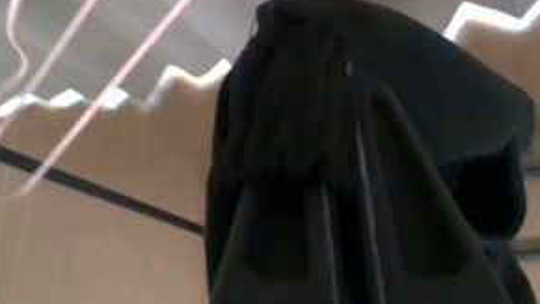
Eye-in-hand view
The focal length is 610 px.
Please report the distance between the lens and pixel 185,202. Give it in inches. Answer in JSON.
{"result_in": 62.7}
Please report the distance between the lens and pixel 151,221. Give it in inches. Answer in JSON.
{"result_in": 63.8}
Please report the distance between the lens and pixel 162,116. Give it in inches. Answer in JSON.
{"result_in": 67.2}
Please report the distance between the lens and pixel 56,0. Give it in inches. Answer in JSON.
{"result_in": 47.7}
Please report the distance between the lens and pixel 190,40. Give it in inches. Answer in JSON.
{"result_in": 53.5}
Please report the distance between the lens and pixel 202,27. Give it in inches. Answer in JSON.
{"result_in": 49.7}
